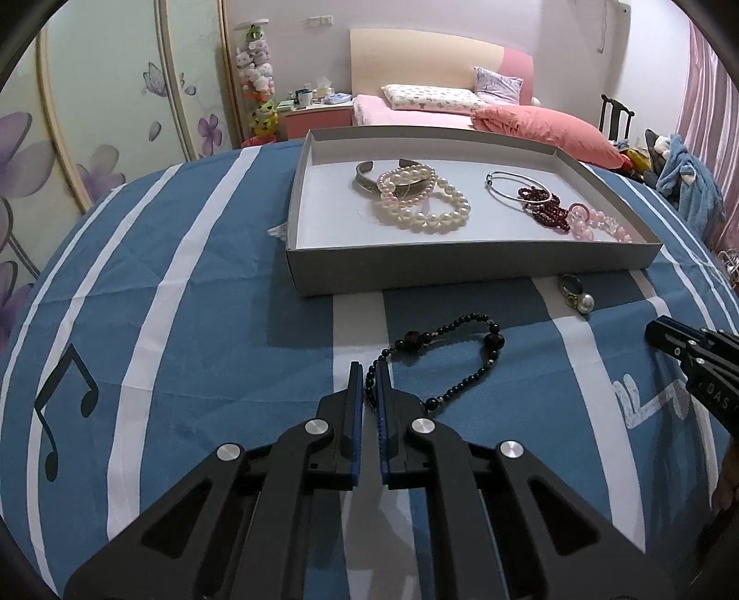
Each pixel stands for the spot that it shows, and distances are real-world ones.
> Point (x=244, y=81) from point (x=213, y=99), distance? A rough figure will do. Reply in plain English.
Close to 1 foot.
> which one is more distant point (x=310, y=64) or point (x=192, y=338)
Reply in plain English.
Point (x=310, y=64) is further away.
> Tell me the distance between the camera and point (x=213, y=99). A rough figure will do. Reply in plain English.
Somewhere near 4 feet.
